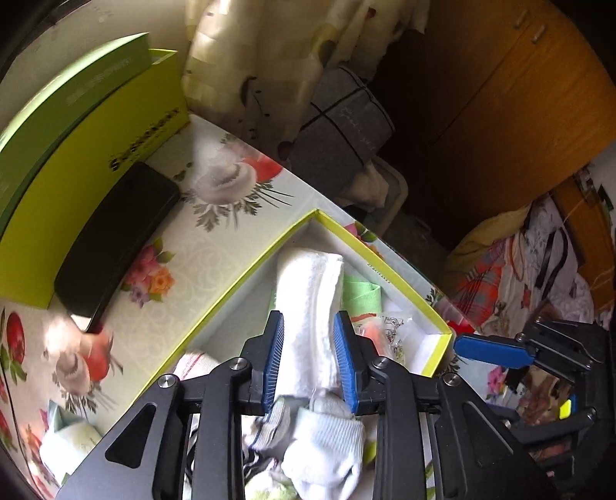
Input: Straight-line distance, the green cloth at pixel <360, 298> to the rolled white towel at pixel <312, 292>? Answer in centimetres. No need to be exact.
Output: 5 centimetres
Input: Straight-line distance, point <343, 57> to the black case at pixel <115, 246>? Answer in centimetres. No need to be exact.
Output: 65 centimetres
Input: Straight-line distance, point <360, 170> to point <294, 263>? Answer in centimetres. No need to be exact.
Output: 42 centimetres
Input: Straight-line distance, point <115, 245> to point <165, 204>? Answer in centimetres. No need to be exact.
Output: 6 centimetres
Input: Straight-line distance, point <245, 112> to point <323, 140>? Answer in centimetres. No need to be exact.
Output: 22 centimetres
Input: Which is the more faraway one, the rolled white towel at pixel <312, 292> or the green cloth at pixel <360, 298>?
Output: the green cloth
